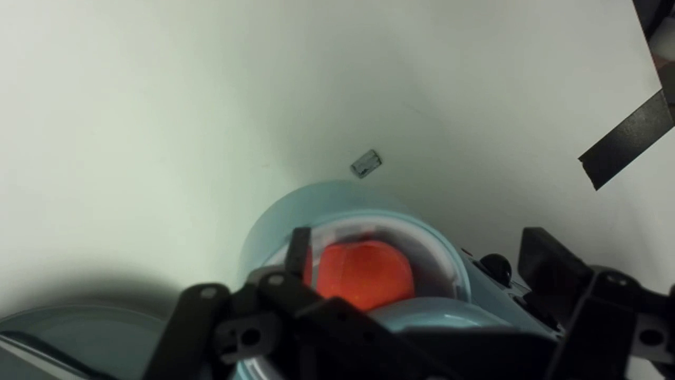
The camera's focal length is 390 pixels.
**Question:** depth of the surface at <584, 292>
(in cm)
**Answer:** The camera is 10.6cm from the surface at <584, 292>.

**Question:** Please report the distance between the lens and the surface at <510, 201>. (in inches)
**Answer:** 16.2in from the camera.

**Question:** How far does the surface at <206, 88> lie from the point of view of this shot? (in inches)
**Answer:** The surface at <206, 88> sits about 12.5in away.

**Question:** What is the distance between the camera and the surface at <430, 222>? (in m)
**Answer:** I'd estimate 0.400m.

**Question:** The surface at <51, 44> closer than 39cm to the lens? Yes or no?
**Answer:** Yes.

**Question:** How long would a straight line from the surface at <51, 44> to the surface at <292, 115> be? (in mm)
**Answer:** roughly 184mm

